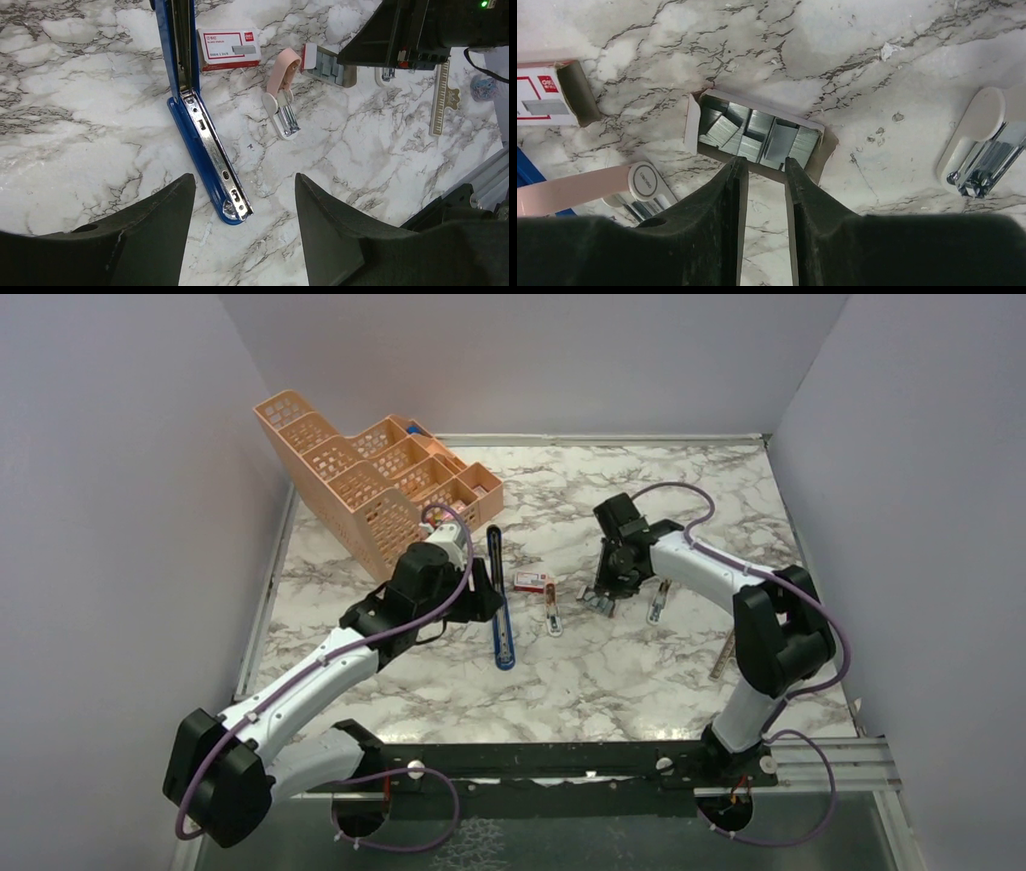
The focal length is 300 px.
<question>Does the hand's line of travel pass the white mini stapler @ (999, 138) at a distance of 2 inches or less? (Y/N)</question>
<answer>N.</answer>
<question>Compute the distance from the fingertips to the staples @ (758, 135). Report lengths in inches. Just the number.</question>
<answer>1.1</answer>
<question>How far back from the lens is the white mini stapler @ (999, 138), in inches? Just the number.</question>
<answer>5.5</answer>
